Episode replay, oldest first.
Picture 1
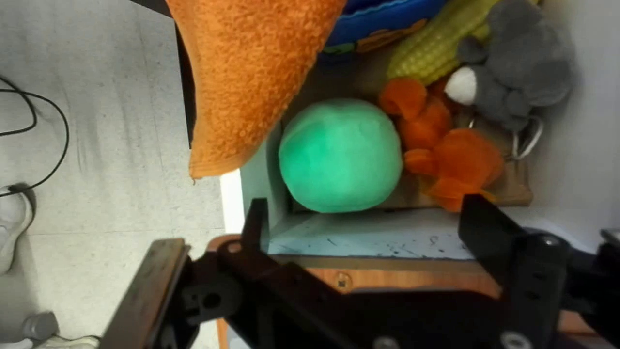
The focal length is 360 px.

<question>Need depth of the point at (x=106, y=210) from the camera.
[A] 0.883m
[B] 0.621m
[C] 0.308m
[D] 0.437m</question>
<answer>[A]</answer>
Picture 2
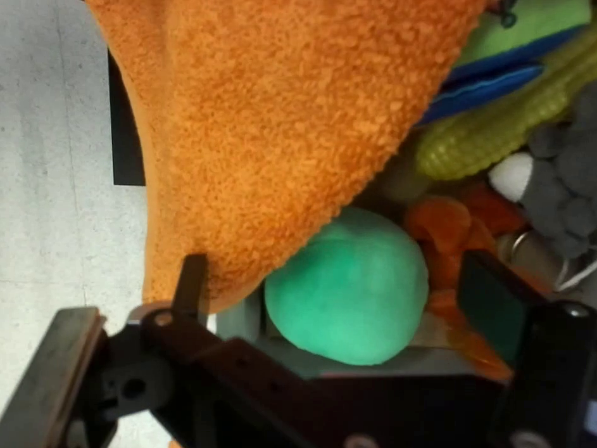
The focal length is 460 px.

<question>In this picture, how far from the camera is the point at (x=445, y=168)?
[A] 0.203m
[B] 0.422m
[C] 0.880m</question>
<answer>[A]</answer>
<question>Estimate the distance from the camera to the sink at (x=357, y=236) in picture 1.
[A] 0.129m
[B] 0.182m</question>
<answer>[B]</answer>
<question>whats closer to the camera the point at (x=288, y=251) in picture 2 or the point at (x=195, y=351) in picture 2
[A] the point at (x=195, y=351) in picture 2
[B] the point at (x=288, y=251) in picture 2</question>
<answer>[A]</answer>
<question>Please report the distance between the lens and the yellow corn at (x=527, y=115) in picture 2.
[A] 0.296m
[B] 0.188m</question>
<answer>[B]</answer>
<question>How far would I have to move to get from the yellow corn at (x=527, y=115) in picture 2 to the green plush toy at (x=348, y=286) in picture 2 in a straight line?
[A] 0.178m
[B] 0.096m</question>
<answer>[B]</answer>
